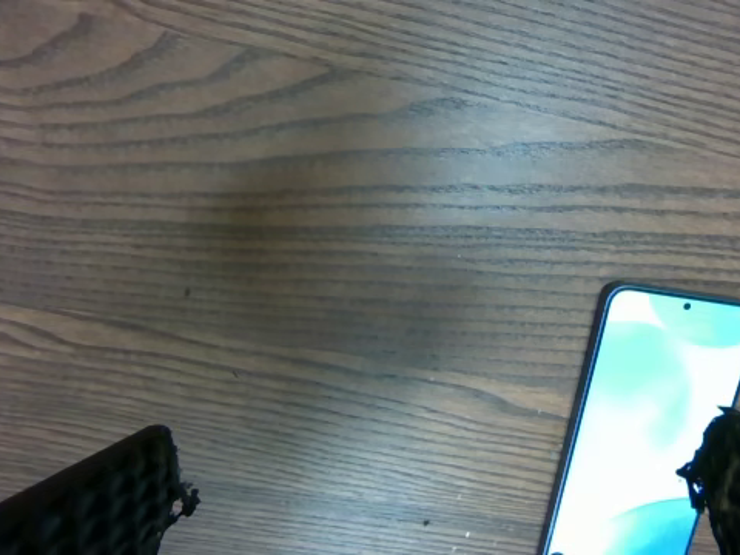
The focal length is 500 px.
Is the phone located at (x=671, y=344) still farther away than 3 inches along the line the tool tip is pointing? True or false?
True
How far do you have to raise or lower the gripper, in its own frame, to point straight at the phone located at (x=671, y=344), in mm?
55 millimeters down
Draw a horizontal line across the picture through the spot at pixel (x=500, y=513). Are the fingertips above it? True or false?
True
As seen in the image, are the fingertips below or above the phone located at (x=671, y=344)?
Below
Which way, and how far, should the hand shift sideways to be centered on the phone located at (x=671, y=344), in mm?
112 millimeters right
